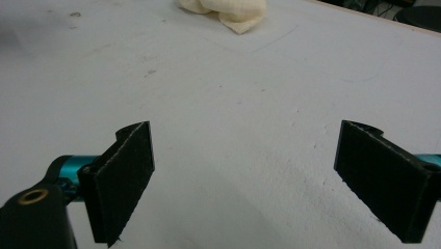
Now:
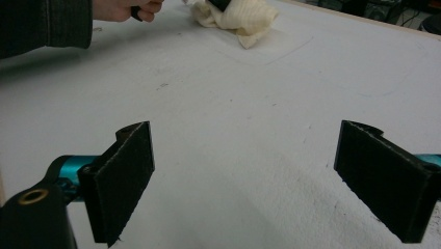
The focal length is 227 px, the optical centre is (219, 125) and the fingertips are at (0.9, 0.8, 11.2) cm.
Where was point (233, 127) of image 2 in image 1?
[224, 112]
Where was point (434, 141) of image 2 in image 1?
[409, 122]
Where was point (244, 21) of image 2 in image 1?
[237, 8]
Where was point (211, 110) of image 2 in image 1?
[201, 96]
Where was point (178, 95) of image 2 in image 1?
[167, 82]
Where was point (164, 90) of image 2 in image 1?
[152, 77]
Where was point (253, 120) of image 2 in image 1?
[243, 105]
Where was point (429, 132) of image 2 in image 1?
[405, 113]
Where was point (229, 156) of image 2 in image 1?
[222, 140]
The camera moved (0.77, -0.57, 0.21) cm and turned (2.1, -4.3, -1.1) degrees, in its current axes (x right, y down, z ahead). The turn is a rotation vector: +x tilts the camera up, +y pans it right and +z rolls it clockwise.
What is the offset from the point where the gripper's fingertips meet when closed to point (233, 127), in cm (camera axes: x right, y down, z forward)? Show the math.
Match in image 1: (224, 112)
Lens distortion: small
With the camera's turn undone = (224, 112) rotated by (-2.1, 4.3, 1.1) degrees = (241, 121)
Parallax in x = 241 - 233 = 8 px, too small to triangulate
Depth ≈ 20.8 cm
Right of the camera = (x - centre x) · depth / focal length = (233 - 219) · 20.8 / 227 = 1.3 cm
Down from the camera = (y - centre y) · depth / focal length = (127 - 125) · 20.8 / 227 = 0.2 cm
From the fingertips = (right, down, depth) - fingertips = (1.3, 0.2, 20.8) - (0.9, 0.8, 11.2) = (0.4, -0.6, 9.6) cm
Between the fingers? no
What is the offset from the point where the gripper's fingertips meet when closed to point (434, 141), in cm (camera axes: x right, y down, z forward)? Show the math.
Match in image 1: (409, 122)
Lens distortion: small
With the camera's turn undone = (409, 122) rotated by (-2.1, 4.3, 1.1) degrees = (440, 134)
Parallax in y = 134 - 141 = -7 px, too small to triangulate
Depth ≈ 18.8 cm
Right of the camera ≈ 18.0 cm
Down from the camera ≈ 1.4 cm
From the fingertips = (right, down, depth) - fingertips = (18.0, 1.4, 18.8) - (0.9, 0.8, 11.2) = (17.1, 0.6, 7.6) cm
Between the fingers? no
